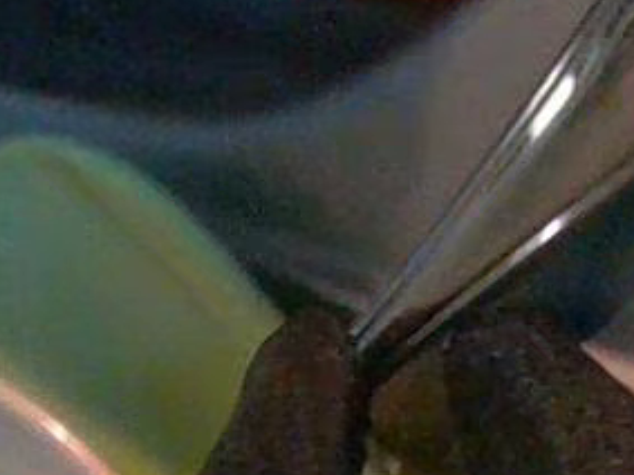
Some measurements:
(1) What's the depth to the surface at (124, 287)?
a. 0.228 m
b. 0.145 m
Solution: b.
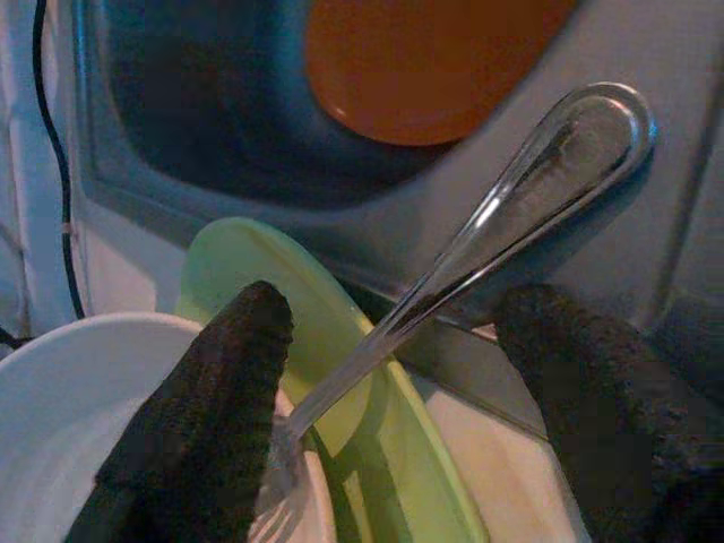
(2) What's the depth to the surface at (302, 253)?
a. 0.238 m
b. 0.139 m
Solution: b.
